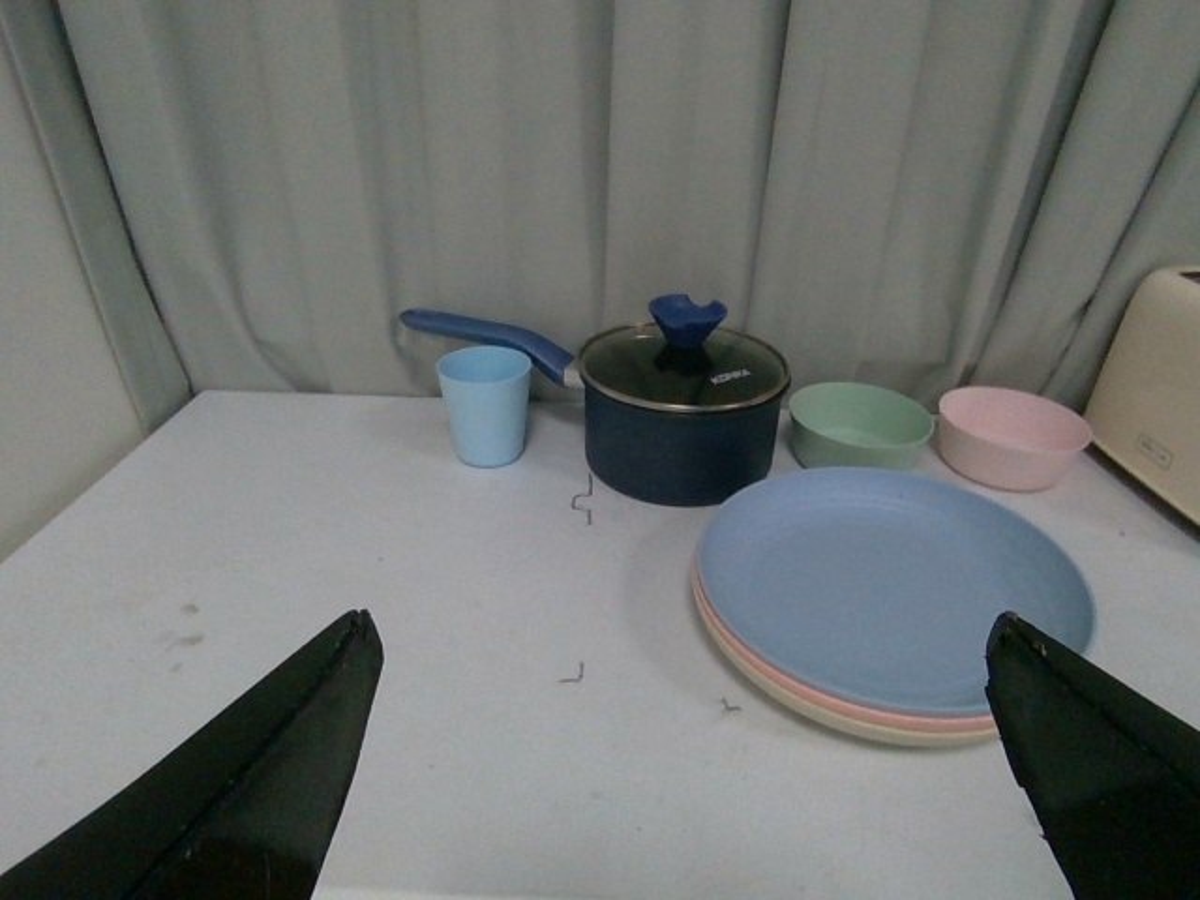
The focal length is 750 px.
longest side of the light blue cup seen at (484, 379): 4 inches
the green bowl seen at (848, 422) → the light blue cup seen at (484, 379) length: 13 inches
